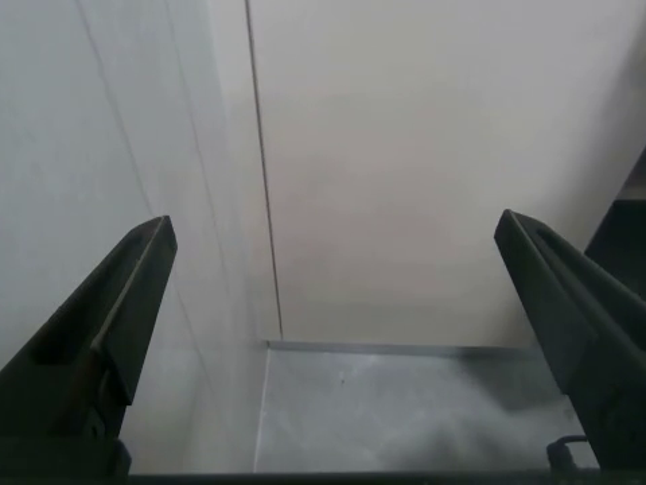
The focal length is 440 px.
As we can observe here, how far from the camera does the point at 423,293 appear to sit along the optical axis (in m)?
0.810

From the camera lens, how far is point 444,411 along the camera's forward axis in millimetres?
759

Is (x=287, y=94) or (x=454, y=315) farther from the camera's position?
(x=454, y=315)

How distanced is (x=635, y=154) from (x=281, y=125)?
1.570 feet

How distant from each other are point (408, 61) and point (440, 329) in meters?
0.542

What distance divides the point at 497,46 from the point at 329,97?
0.654ft

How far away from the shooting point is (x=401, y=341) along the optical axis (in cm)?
91.4

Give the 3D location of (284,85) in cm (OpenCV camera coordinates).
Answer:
(-4.7, -19.0, 53.3)

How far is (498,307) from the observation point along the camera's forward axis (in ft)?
2.748

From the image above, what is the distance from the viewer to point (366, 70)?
0.526 meters

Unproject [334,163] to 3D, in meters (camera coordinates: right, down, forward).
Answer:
(0.015, -0.109, 0.615)

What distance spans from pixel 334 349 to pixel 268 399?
0.153 metres

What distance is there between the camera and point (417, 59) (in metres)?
0.518

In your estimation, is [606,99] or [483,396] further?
[483,396]

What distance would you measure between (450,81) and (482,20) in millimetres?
72

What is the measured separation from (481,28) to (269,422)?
2.113 feet

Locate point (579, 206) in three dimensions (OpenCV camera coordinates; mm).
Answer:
(381, -53, 668)

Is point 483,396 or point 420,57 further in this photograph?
point 483,396

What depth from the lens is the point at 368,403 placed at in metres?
0.761

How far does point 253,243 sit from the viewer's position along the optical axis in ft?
2.323

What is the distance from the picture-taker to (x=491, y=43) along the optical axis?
506mm
